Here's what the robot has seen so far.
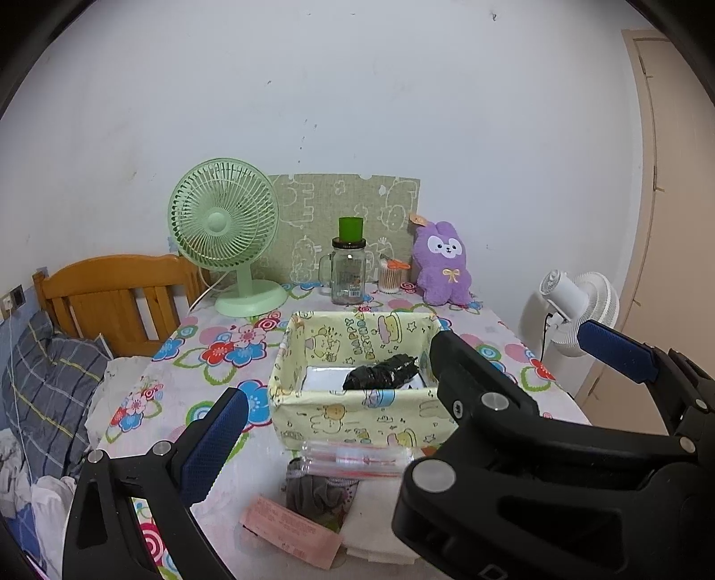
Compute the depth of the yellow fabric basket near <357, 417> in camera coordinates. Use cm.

24.4 cm.

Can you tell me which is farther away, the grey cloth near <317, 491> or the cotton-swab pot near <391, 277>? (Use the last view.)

The cotton-swab pot.

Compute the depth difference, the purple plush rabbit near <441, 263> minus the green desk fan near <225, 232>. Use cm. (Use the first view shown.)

19.0 cm.

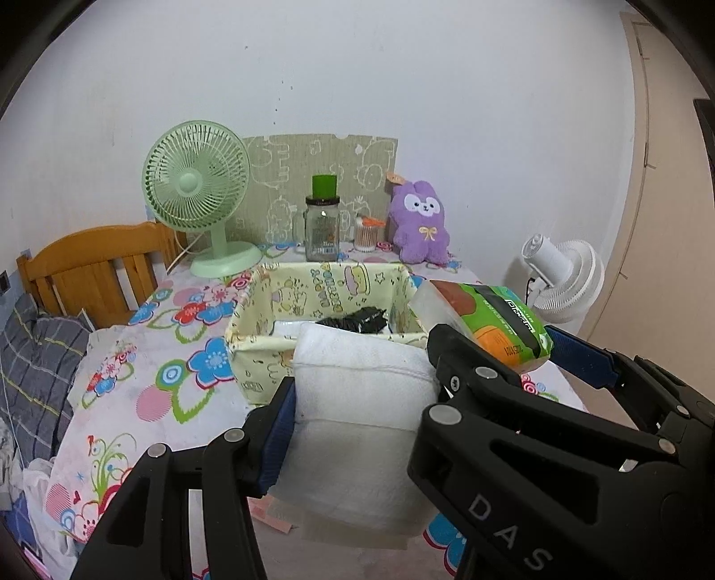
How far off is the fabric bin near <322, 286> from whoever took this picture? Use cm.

35.9 cm.

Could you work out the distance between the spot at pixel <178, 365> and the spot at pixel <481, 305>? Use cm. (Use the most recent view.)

36.2 cm.

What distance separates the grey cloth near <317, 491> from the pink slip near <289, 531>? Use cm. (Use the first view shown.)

4.8 cm.

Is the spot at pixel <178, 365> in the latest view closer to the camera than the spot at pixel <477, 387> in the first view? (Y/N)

N.

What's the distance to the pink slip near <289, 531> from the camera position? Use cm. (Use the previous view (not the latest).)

17.6 cm.

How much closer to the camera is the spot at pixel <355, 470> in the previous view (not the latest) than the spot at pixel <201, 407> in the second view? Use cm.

4.6 cm.

